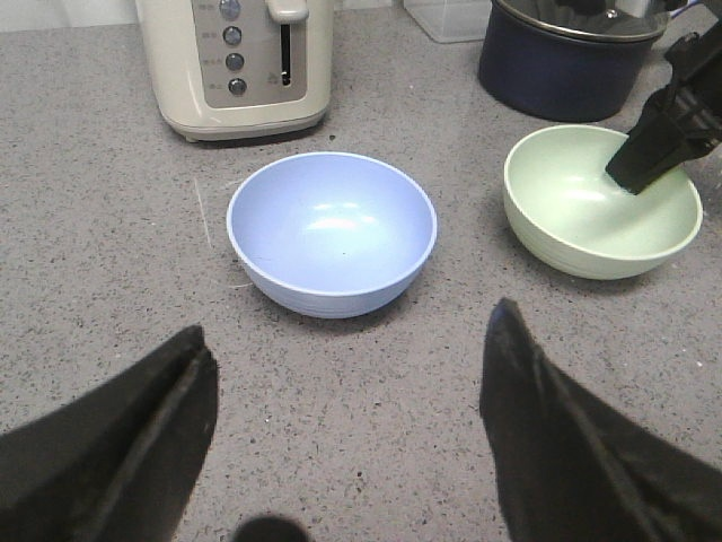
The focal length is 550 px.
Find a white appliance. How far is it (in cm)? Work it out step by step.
Location: (239, 68)
Edge pixels: (149, 70), (329, 70)
Size in the image = 329 - 149 = 180 px
Real size: about 14.5 cm
Distance from the camera = focal length * real size / size in the image = 550 * 14.5 / 180 = 44.3 cm
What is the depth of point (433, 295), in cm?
38.7
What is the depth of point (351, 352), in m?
0.349
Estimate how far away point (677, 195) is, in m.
0.404
